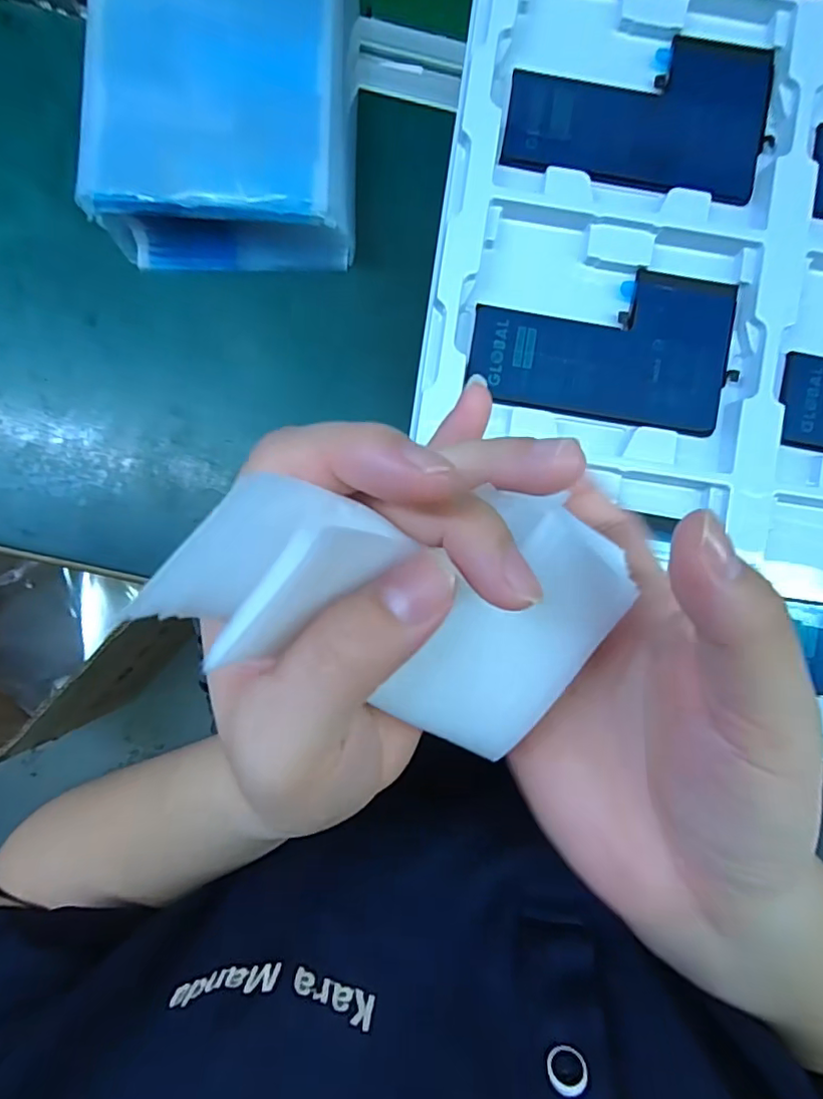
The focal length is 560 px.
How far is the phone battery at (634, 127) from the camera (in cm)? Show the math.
Endpoints: (510, 89), (765, 129)
Real span ≈ 11.0 cm
Span in pixels = √((765 − 510)² + (129 − 89)²) = 258 px
Distance = focal length × real span / span in pixels = 560 × 11.0 / 258 = 23.9 cm
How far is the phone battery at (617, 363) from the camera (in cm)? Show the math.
Endpoints: (474, 319), (728, 360)
Real span ≈ 10.9 cm
Span in pixels = √((728 − 474)² + (360 − 319)²) = 257 px
Distance = focal length × real span / span in pixels = 560 × 10.9 / 257 = 23.8 cm
